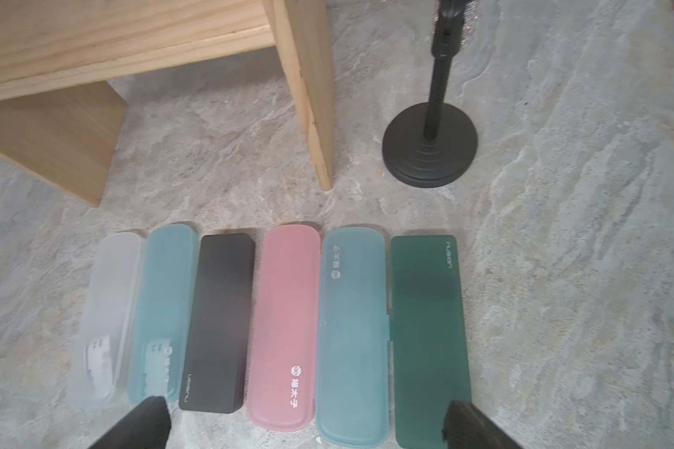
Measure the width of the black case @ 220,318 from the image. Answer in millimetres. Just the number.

75

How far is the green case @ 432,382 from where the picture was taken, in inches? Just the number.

11.3

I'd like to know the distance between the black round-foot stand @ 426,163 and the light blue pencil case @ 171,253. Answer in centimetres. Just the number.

36.0

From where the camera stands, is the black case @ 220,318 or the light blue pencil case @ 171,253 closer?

black case

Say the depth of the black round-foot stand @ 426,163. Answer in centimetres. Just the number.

36.0

